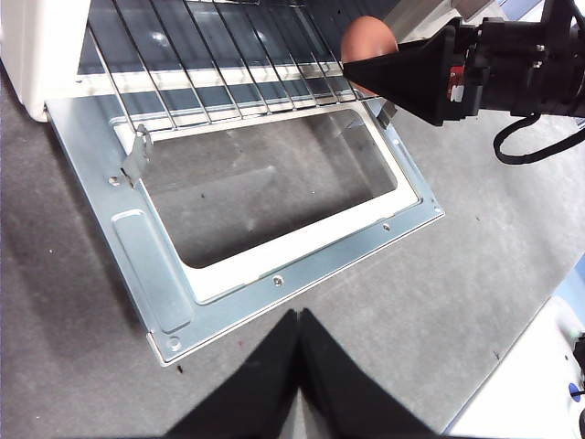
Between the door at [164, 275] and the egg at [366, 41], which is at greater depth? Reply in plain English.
It would be the egg.
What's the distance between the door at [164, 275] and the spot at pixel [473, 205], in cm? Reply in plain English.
About 40.9 centimetres.
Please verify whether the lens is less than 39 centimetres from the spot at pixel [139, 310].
yes
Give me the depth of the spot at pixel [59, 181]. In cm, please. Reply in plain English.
It's roughly 26.3 centimetres from the lens.
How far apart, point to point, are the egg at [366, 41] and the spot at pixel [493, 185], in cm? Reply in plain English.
It's about 32.5 centimetres.
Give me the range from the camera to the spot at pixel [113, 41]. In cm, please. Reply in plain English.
Maybe 29.1 centimetres.
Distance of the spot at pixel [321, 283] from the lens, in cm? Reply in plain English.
Estimated at 34.0 centimetres.
